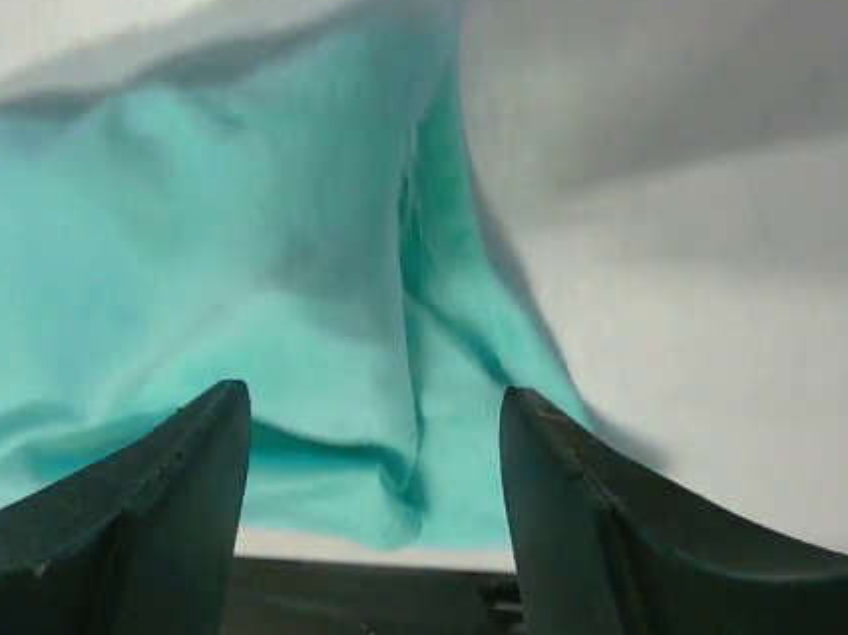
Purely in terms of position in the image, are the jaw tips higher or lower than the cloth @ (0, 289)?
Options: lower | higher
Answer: lower
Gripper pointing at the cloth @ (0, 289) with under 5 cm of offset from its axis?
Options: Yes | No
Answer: No
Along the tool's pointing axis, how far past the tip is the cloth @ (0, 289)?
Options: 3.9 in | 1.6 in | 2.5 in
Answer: 2.5 in
